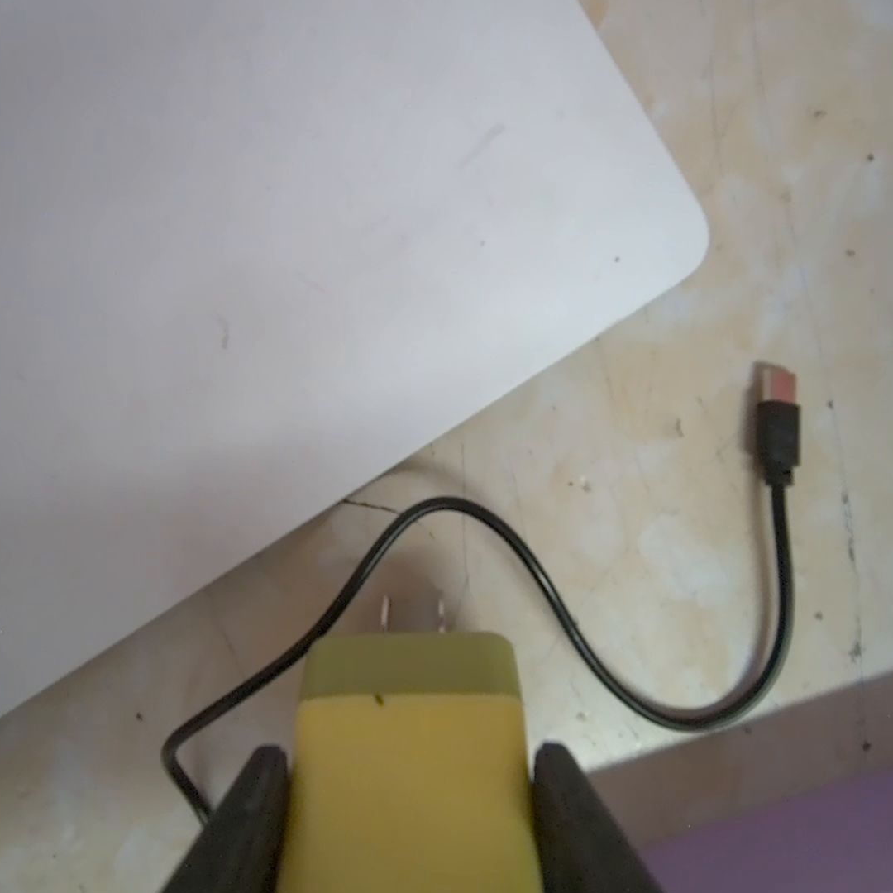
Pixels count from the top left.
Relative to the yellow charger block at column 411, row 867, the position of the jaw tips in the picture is higher.
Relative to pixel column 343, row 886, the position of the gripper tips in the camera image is higher.
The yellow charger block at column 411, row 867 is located 1.5 centimeters from the end effector's fingertips.
